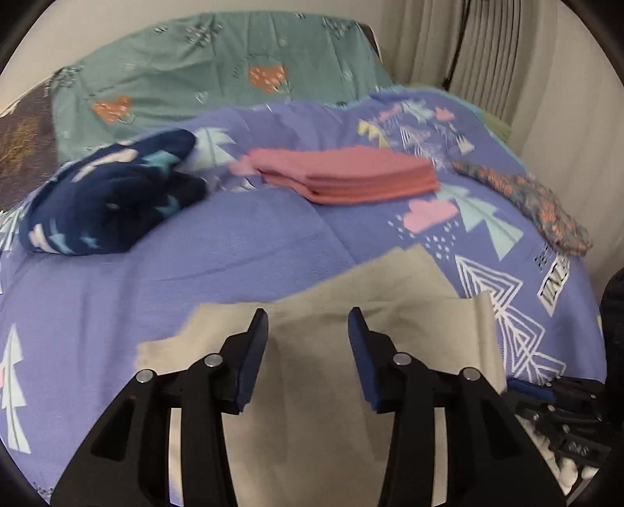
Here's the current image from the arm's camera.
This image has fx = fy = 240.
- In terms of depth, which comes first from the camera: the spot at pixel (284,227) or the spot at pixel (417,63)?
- the spot at pixel (284,227)
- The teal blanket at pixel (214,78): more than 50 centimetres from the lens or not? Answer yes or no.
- yes
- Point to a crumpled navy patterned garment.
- (109,199)
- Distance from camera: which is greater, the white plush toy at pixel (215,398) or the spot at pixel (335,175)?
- I can't spot any white plush toy.
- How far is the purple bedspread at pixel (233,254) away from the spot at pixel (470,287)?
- approximately 21.0 centimetres
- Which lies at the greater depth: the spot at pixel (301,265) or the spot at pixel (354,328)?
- the spot at pixel (301,265)
